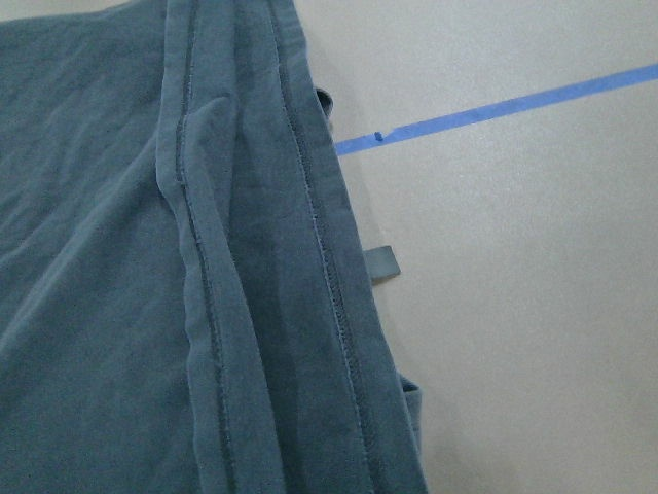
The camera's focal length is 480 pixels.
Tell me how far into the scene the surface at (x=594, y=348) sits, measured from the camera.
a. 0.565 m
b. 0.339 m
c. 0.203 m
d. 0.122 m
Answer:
c.
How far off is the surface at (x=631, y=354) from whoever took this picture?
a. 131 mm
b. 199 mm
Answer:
b.
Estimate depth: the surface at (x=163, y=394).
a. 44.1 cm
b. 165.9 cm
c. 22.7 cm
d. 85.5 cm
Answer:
c.
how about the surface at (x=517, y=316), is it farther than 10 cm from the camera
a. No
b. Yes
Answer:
b.
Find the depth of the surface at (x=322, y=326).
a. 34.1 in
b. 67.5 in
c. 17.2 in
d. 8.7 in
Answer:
d.
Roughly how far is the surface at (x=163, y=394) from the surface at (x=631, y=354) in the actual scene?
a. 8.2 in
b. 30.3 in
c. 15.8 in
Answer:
a.
